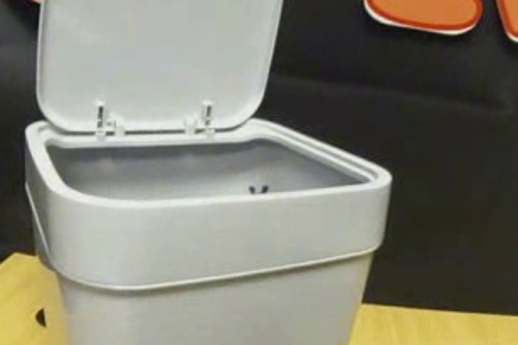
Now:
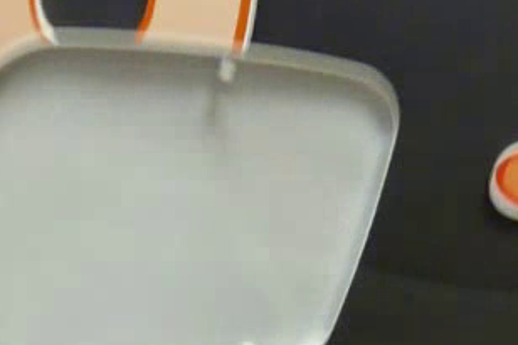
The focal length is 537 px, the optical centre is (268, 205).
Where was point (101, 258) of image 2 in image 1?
[118, 27]
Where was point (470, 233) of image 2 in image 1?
[361, 45]
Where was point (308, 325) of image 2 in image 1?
[247, 91]
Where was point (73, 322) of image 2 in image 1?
[94, 79]
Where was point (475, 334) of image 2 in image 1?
[379, 129]
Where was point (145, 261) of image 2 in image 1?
[143, 31]
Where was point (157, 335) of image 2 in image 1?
[149, 86]
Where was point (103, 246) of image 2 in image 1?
[119, 19]
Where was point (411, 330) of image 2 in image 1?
[330, 128]
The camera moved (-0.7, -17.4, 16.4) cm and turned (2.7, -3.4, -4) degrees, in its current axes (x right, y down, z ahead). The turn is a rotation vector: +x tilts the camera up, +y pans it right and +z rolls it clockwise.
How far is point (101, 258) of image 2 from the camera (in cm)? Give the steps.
Match in image 1: (118, 27)
Lens distortion: too large to triangulate
Depth ~ 23.7 cm
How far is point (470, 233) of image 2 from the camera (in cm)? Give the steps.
Match in image 1: (361, 45)
Lens distortion: too large to triangulate
Depth ~ 35.8 cm
